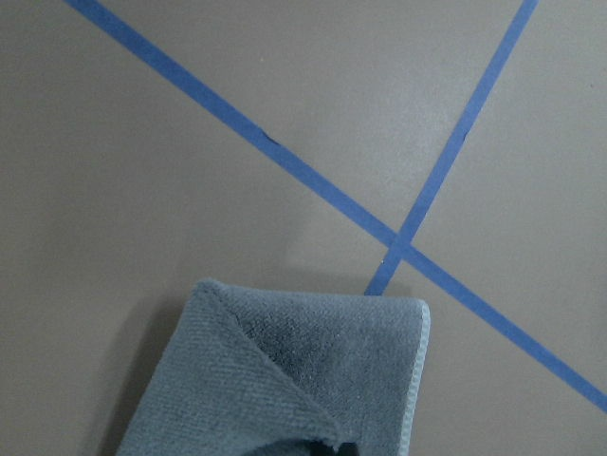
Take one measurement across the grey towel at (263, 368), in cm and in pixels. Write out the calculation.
Actual size ≈ 12.7 cm
Edges: (156, 368), (421, 368)
Size in the image = 421 − 156 = 265 px
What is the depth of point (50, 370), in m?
0.195
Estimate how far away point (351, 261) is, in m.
0.242
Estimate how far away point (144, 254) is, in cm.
20.9
